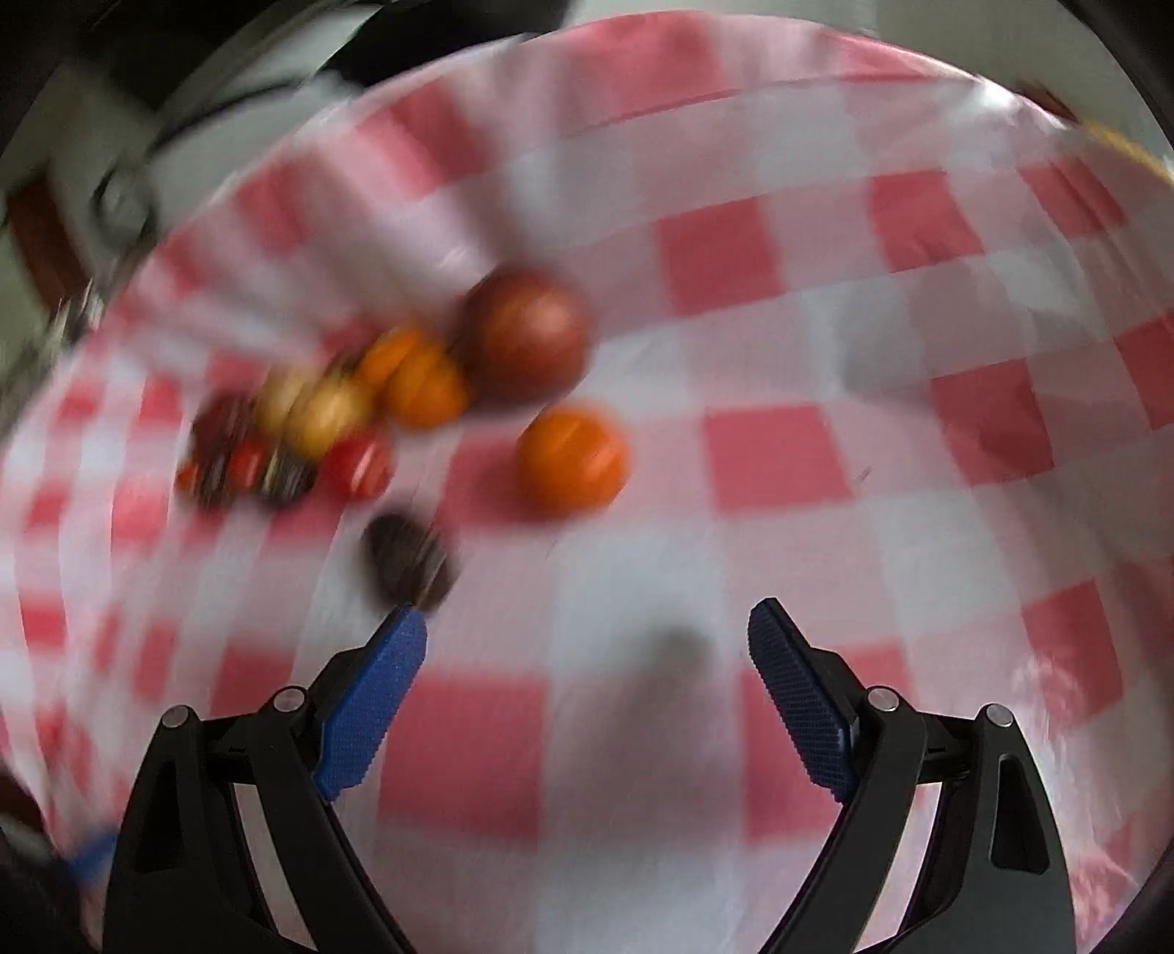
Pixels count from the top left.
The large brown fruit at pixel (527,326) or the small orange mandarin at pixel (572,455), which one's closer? small orange mandarin
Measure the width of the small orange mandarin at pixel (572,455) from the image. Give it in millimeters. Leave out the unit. 37
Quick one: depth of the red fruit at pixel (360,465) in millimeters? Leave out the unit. 175
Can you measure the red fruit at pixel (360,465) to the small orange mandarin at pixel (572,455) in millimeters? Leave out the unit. 97
